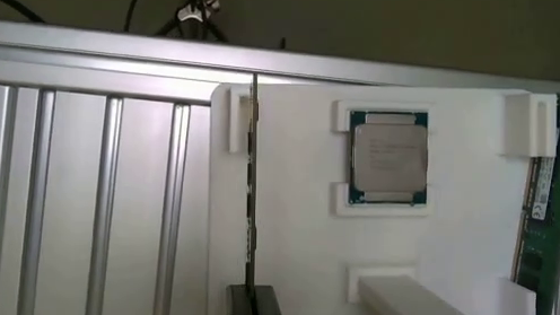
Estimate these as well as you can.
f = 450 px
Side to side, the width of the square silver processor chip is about 4 cm.
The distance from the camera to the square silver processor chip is 24 cm.
